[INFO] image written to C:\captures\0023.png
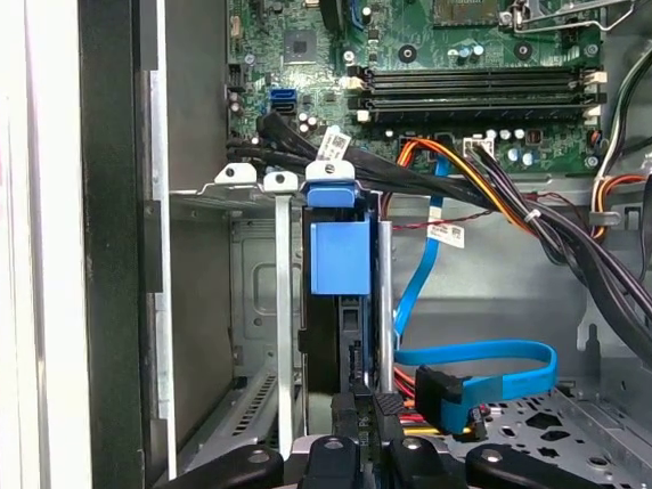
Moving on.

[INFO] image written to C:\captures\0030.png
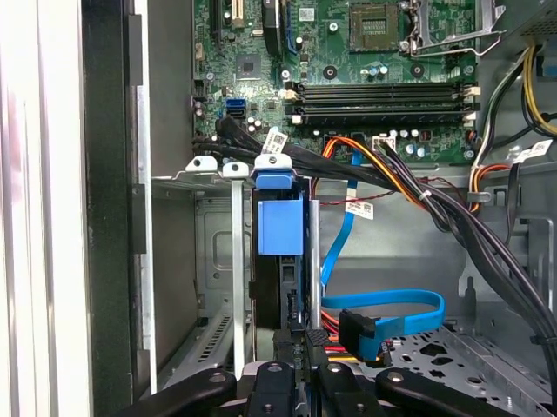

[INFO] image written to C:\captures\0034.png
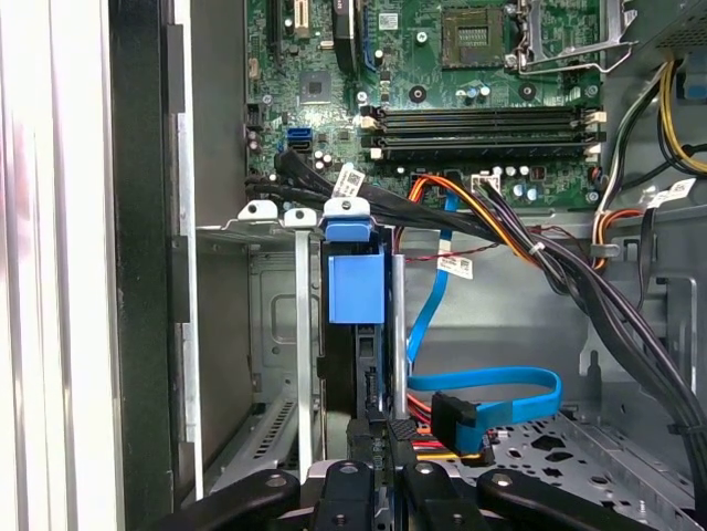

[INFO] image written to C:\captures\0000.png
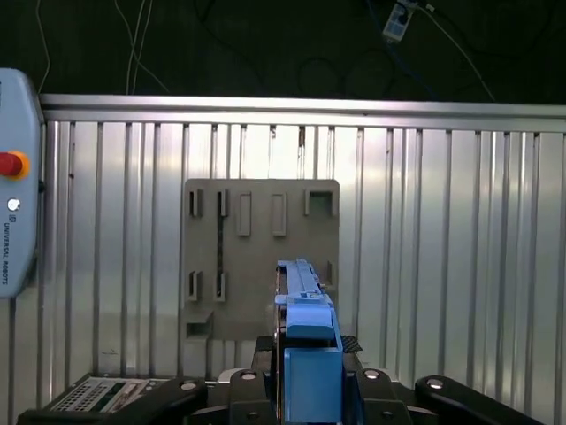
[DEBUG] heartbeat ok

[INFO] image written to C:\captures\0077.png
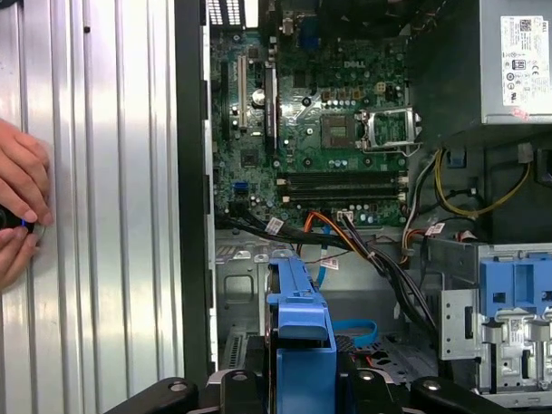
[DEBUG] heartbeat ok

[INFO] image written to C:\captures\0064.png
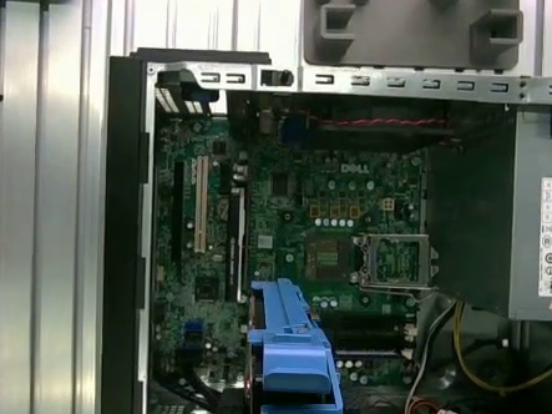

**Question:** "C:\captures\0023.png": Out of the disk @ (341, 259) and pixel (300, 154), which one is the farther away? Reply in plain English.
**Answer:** That would be pixel (300, 154).

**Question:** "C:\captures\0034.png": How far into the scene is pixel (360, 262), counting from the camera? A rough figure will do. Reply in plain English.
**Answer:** Its depth is about 17 centimeters.

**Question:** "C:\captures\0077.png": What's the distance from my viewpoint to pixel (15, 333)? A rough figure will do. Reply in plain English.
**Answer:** Approximately 45 centimeters.

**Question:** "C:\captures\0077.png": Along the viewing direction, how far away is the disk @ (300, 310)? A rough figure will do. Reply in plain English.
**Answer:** It's roughly 13 centimeters from the lens.

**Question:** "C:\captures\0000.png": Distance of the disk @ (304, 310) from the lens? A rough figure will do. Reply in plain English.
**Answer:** That's 13 centimeters.

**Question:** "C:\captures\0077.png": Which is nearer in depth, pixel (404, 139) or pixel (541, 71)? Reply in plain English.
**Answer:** Looks like pixel (541, 71).

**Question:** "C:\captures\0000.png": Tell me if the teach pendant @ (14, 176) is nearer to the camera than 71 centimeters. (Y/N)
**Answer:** Y

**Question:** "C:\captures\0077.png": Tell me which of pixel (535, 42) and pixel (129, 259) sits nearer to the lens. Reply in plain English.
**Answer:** Pixel (535, 42) is closest.

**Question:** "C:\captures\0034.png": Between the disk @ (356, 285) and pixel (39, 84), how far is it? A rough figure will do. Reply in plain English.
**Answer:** Somewhere around 33 centimeters.

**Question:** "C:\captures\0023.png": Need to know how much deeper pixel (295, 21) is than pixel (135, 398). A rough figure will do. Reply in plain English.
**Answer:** Pixel (295, 21) sits 15 centimeters further back.

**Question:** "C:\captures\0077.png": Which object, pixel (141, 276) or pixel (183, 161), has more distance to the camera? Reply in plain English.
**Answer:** Pixel (141, 276) is further.

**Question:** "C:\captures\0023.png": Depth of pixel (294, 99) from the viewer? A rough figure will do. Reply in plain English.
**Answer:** It's 30 centimeters away.

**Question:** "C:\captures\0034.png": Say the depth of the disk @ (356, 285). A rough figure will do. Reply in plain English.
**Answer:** Its depth is about 17 centimeters.

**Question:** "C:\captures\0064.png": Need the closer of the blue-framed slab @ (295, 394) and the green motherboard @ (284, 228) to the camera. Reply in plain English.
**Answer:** The blue-framed slab is the nearer one.

